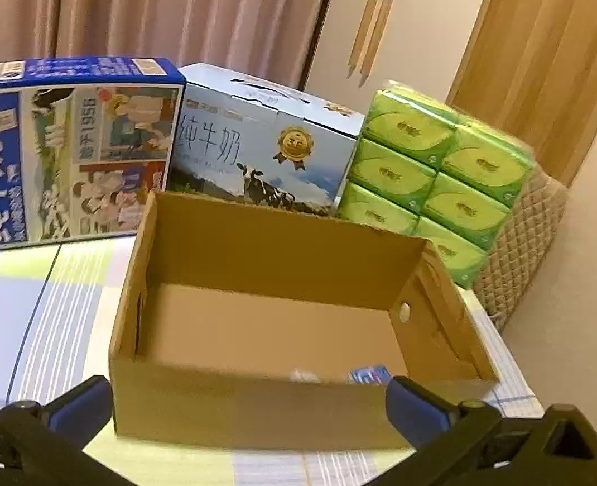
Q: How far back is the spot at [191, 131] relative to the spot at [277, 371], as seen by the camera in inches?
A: 3.9 inches.
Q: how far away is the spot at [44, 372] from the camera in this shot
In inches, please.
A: 13.6 inches.
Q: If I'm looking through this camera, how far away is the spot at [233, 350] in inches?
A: 17.6 inches.
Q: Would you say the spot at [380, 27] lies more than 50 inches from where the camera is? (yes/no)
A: No.
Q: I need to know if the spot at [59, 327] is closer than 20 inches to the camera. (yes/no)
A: Yes.
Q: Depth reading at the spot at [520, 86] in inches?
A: 28.3 inches.
